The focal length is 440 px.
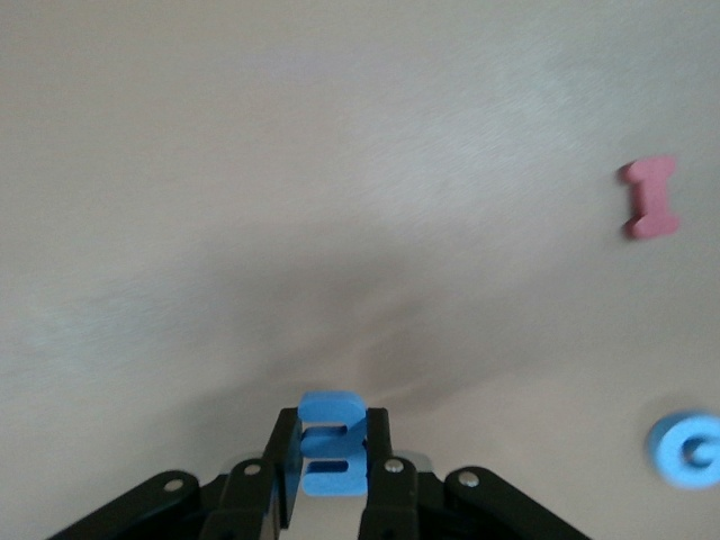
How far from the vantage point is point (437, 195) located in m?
0.183

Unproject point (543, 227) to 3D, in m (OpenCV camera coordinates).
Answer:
(0.076, -0.018, 0.183)

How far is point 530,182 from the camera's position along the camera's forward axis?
0.593 ft

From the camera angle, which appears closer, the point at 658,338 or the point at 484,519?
the point at 484,519

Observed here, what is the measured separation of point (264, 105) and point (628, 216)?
6.25 inches

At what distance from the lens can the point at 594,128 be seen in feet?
0.581

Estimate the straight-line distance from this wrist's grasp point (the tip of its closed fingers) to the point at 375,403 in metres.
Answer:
0.034

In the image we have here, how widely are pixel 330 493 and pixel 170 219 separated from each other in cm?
12.8

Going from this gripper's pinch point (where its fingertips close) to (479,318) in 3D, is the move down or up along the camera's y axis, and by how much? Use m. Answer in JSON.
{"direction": "up", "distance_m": 0.039}

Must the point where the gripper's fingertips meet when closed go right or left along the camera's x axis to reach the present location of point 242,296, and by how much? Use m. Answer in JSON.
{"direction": "left", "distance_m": 0.042}

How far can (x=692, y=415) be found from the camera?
18.7 cm

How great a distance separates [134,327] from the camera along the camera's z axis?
194 millimetres

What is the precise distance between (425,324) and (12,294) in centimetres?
18.5

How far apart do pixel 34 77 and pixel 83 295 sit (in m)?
0.095

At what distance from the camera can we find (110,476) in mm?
203

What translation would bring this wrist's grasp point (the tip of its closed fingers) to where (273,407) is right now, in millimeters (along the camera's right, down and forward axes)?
(-29, 2, 32)

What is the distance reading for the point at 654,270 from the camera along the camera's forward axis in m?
0.183

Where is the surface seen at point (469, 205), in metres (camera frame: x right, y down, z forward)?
(0.045, -0.028, 0.183)

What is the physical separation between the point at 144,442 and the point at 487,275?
6.83 inches

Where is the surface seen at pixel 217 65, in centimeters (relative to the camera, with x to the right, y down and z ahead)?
(-6.0, -8.6, 18.0)

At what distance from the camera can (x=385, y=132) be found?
18.1cm

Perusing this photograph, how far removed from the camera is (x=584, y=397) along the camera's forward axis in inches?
7.47

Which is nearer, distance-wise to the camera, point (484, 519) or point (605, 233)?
point (484, 519)

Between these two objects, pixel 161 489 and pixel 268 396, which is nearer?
pixel 161 489

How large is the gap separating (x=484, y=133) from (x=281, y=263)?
0.101 m
